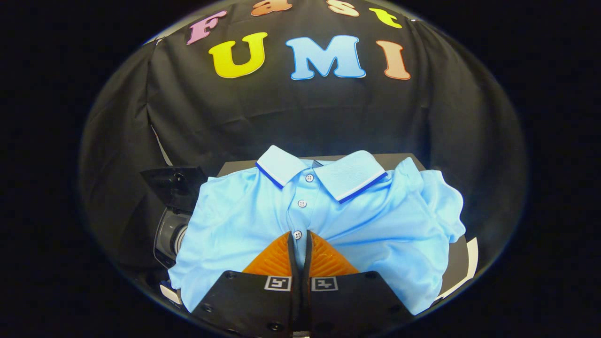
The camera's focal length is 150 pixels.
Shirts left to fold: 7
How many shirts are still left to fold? There are 7 shirts left to fold.
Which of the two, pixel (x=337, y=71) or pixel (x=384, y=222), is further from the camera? Pixel (x=337, y=71)
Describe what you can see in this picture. A short-sleeved shirt with a collar and buttons is laid out in front of a gripper with orange fingertips. Behind it, colourful letters on dark cloth spell "Fast UMI". The view is round, with black around the edges.
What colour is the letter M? The letter M is light blue.
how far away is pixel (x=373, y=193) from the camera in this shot Approximately 0.170 metres
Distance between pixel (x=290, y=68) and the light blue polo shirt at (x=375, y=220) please Approximately 0.780 metres
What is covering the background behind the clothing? Black fabric.
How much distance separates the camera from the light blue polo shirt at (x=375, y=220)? Approximately 0.145 metres
